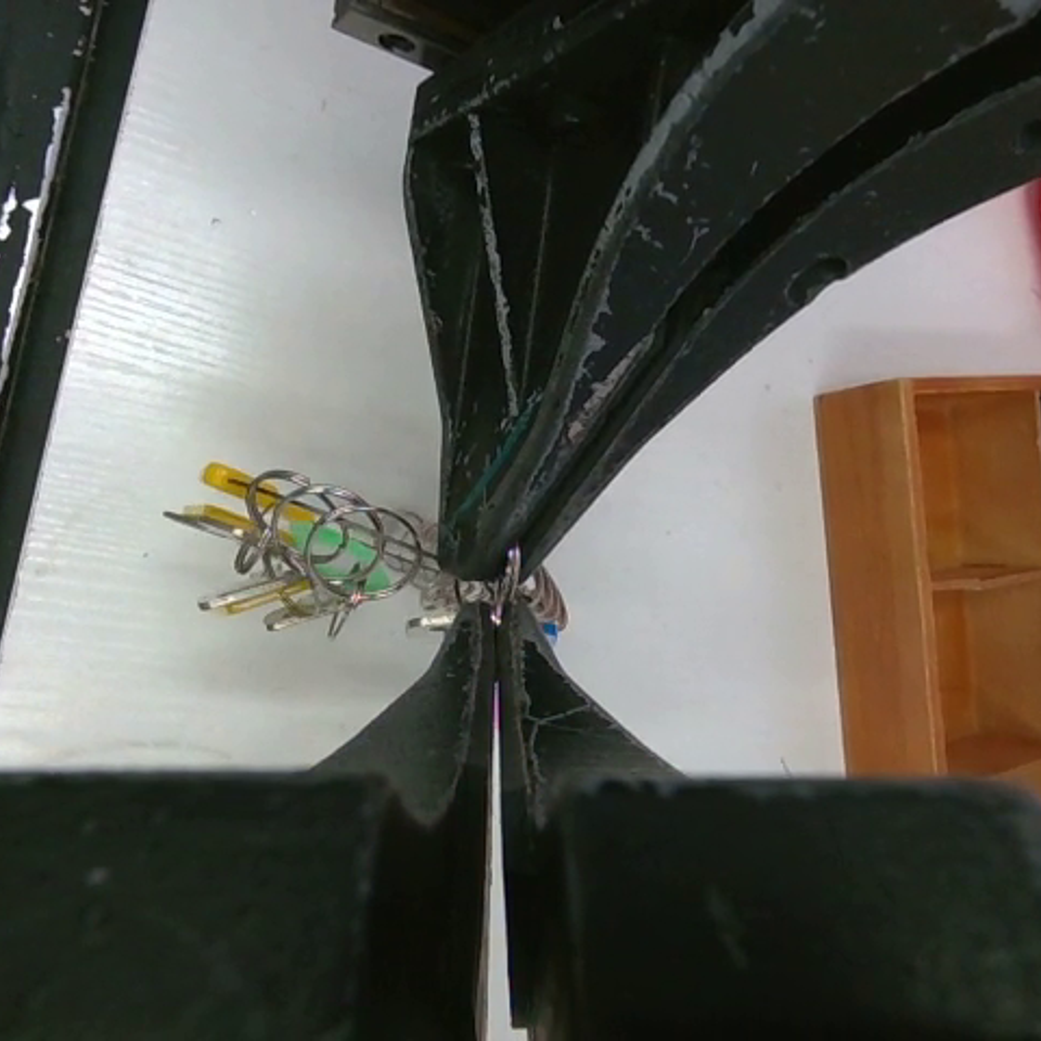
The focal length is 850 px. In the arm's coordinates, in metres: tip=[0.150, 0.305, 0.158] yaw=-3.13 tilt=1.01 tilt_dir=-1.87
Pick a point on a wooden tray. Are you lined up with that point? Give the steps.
Wooden tray: pixel (990, 660)
Going straight down, the gripper lands at: (305, 593)
Error right in the image ≈ 0.327 m
Error up in the image ≈ -0.037 m
Image right, in the arm's axes = (cos(yaw), sin(yaw)) = (cos(-3.13), sin(-3.13)) = (-1.000, -0.012)
Image up, in the arm's axes = (-sin(yaw), cos(yaw)) = (0.012, -1.000)
Move = error right × image right + error up × image up = 0.327 × (-1.000, -0.012) + (-0.037) × (0.012, -1.000) = (-0.327, 0.033) m
Goal = tip + move = (0.150, 0.305) + (-0.327, 0.033) = (-0.177, 0.338) m
Length of the move = √((-0.327)² + 0.033²) = 0.329 m
Lined up (within 0.02 m)? 0.329 ≥ 0.02, so no
